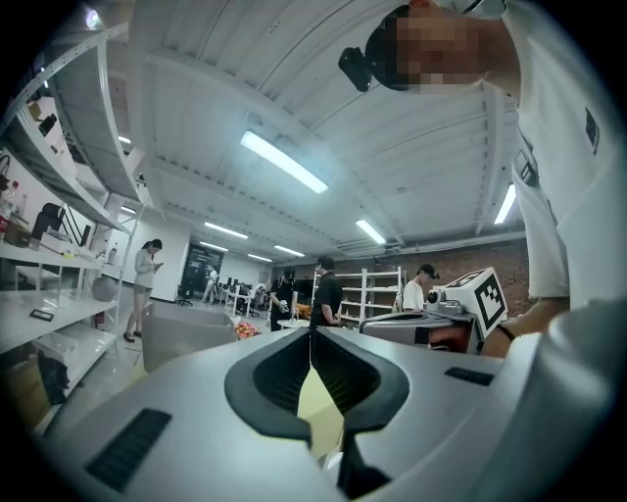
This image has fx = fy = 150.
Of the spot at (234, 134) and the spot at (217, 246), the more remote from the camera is the spot at (217, 246).
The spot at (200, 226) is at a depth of 4.60 meters.
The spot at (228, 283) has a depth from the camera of 5.03 meters.
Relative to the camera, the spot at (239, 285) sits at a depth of 4.81 meters.
